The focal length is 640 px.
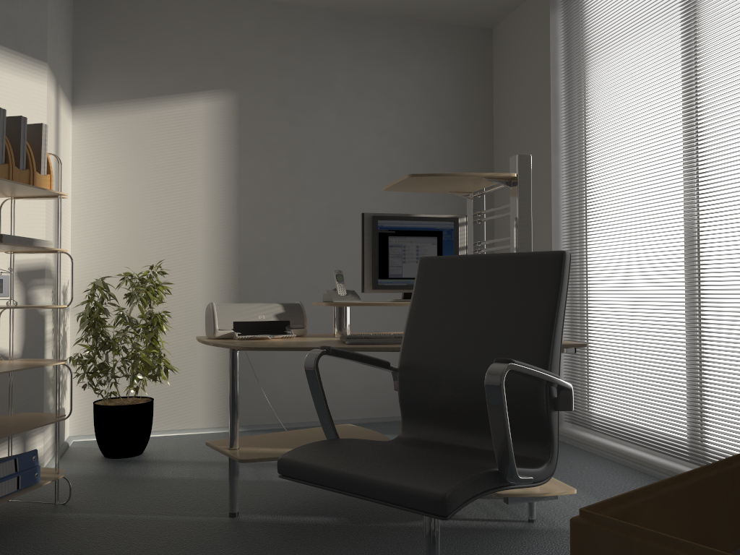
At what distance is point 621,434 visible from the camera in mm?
3626

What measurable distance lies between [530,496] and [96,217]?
124 inches

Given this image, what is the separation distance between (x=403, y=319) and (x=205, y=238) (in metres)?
1.53

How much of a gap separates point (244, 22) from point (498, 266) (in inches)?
133

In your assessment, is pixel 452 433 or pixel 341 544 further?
pixel 341 544

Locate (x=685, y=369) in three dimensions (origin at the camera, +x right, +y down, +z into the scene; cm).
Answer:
(156, 46, 318)

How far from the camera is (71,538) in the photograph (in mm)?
2444

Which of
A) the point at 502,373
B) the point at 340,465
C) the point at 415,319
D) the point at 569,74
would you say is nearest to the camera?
the point at 502,373

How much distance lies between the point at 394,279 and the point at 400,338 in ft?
1.72

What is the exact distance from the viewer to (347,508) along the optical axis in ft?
9.10

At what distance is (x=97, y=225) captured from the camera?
415 cm

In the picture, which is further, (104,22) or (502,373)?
(104,22)

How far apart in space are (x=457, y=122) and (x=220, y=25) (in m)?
1.85

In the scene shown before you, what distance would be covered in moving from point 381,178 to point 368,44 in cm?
99

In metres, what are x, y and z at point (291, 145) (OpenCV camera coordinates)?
(-0.55, -0.93, 4.52)

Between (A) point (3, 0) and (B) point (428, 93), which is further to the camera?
(B) point (428, 93)

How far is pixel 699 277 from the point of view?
10.1ft

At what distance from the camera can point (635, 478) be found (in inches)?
126

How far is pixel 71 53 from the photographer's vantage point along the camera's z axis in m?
4.11

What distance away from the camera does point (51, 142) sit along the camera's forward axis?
348 cm

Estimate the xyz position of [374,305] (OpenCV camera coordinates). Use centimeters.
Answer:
(2, 12, 284)

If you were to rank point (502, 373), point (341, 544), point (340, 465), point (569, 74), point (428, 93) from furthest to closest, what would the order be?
point (428, 93) → point (569, 74) → point (341, 544) → point (340, 465) → point (502, 373)

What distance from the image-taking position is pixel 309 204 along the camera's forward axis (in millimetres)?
4548
